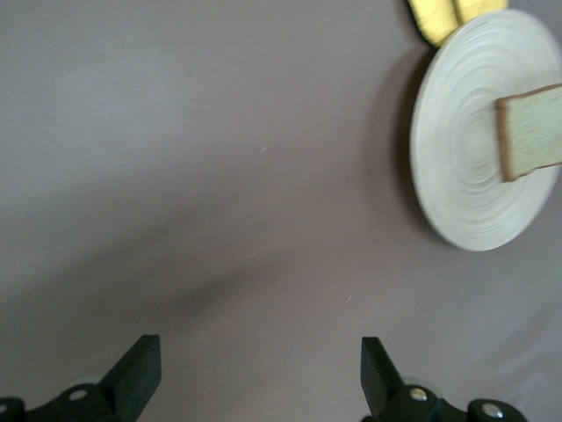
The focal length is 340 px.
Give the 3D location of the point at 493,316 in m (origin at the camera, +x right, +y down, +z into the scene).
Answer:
(0.349, 0.169, 0.561)

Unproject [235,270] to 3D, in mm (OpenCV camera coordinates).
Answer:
(-49, 56, 346)

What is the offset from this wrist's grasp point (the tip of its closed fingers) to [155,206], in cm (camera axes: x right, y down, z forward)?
(-10.3, -7.0, 13.8)

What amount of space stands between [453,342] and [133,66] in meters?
0.559

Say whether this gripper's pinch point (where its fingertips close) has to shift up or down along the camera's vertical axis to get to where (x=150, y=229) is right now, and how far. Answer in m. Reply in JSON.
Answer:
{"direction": "up", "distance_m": 0.050}

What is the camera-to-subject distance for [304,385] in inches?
16.12

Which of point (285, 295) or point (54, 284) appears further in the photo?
point (285, 295)

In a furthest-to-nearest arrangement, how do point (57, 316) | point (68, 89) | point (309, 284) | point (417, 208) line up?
point (417, 208) → point (309, 284) → point (57, 316) → point (68, 89)

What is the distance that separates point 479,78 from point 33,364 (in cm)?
56.1

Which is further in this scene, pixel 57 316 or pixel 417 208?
pixel 417 208

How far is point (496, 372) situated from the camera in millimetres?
593

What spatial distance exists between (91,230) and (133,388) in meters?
0.197

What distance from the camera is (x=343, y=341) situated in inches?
16.76

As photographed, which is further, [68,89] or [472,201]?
[472,201]

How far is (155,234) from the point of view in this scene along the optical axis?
0.306 metres

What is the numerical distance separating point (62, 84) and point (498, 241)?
1.831 ft

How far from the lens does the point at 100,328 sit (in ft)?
0.976

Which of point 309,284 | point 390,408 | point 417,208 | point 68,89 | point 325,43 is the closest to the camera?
point 390,408

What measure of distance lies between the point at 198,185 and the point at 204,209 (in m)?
0.023

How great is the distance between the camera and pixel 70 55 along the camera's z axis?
0.846 feet

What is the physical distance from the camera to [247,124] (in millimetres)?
326

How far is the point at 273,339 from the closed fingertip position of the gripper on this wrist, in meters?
0.228

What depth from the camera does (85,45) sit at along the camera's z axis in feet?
0.856

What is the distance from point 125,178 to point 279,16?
0.208 meters

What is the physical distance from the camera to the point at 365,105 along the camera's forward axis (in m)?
0.381

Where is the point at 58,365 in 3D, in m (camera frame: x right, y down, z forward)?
(-0.192, 0.128, 0.288)

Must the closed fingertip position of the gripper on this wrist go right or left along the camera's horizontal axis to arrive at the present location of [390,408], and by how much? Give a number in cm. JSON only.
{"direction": "right", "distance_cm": 4.1}
